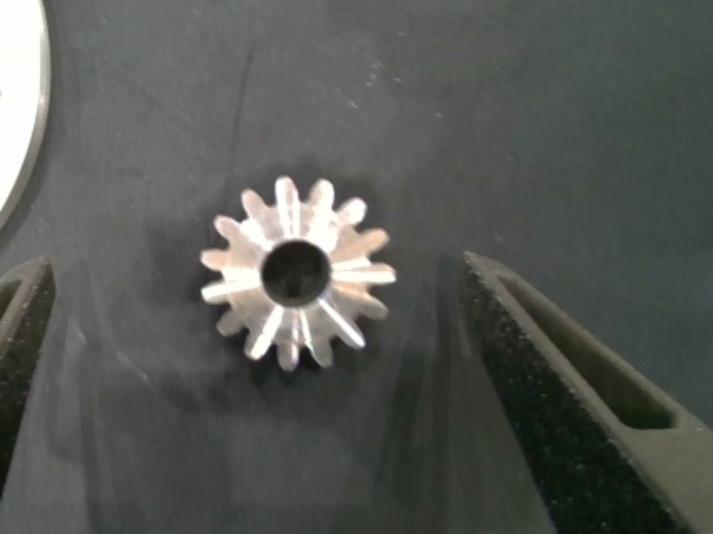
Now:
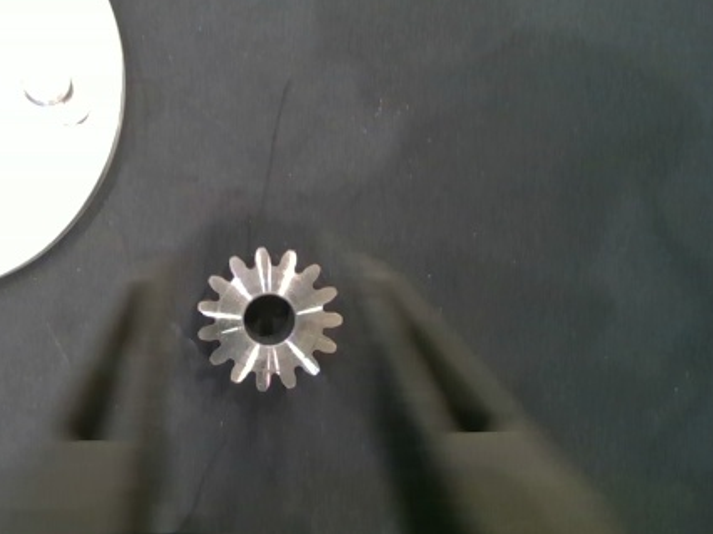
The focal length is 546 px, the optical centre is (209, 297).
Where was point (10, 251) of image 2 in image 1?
out of view
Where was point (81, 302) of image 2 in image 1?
hidden
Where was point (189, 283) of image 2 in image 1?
[139, 299]
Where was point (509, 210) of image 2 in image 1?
[546, 204]
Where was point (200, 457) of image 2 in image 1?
[156, 513]
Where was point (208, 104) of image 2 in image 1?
[153, 78]
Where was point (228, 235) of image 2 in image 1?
[182, 243]
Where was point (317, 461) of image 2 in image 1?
[298, 519]
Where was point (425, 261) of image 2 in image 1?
[434, 273]
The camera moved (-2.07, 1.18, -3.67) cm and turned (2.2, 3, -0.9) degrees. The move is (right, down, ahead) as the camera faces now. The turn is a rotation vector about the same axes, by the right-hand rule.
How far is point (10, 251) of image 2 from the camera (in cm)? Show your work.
In image 1: out of view, so can't triangulate
Depth ≈ 18.0 cm
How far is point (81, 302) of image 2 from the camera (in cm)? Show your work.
In image 1: hidden, so can't triangulate
Depth ≈ 18.7 cm
